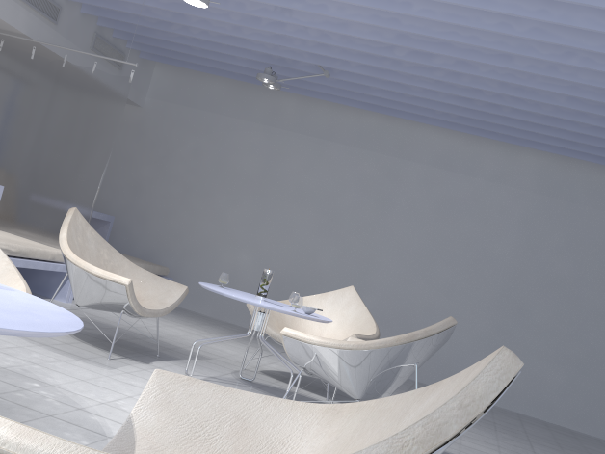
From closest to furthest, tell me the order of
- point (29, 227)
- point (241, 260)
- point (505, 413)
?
point (29, 227) → point (505, 413) → point (241, 260)

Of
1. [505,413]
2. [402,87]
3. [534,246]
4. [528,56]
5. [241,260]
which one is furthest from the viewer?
[241,260]

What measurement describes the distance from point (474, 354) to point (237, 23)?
4.05 metres

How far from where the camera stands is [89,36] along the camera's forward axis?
798 cm

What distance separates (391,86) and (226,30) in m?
1.49

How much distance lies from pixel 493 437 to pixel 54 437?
17.6 feet

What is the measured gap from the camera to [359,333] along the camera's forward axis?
598 centimetres

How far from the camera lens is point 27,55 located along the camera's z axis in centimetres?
696

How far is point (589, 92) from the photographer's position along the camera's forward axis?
240 inches

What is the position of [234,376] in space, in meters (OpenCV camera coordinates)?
(-0.43, 0.95, 5.40)

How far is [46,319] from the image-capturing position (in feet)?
5.92

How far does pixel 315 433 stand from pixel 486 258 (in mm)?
6987

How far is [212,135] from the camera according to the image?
367 inches

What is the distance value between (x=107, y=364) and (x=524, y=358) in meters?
5.12

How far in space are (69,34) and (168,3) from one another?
1.33 metres

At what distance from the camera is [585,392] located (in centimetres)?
830

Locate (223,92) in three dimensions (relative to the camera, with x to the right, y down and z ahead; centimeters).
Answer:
(-86, -147, 933)

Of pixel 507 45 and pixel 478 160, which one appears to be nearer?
pixel 507 45

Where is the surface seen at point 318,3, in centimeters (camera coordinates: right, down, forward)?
(10, -150, 581)

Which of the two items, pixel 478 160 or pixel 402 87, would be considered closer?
pixel 402 87

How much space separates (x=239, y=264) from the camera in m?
9.10

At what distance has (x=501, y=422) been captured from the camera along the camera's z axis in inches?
281

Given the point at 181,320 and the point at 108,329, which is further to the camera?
the point at 181,320
